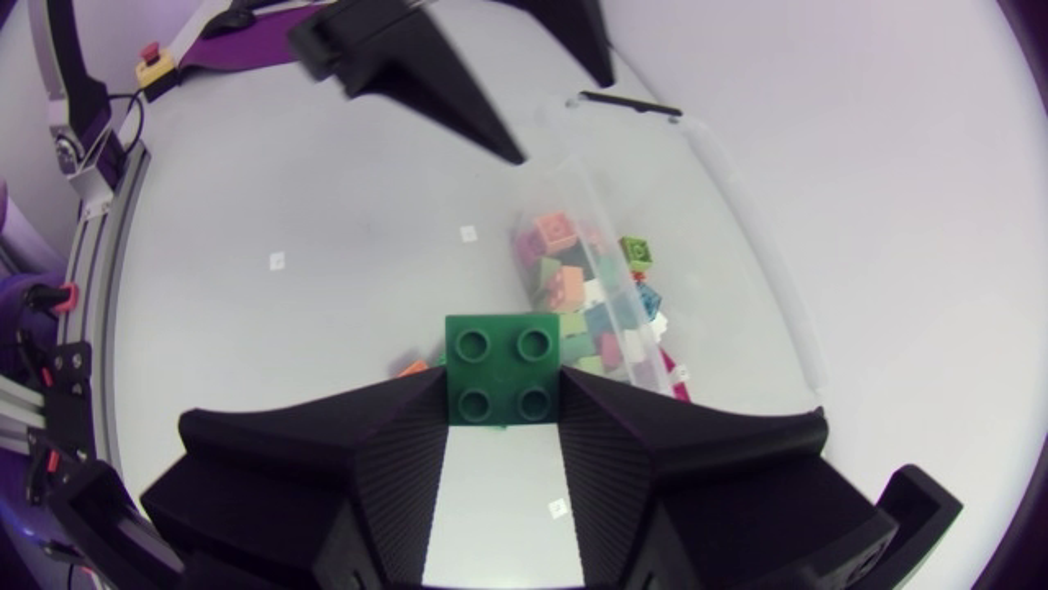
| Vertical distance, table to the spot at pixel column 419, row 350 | 0.0 inches |
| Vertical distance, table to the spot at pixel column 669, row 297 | 1.7 inches |
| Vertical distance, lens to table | 12.6 inches |
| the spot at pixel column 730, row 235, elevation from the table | 5.5 inches |
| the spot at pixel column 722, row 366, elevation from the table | 1.8 inches |
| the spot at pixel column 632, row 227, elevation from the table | 1.5 inches |
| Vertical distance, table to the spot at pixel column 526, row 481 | 0.0 inches |
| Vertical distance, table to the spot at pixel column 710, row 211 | 5.2 inches |
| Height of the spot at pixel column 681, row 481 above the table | 11.2 inches |
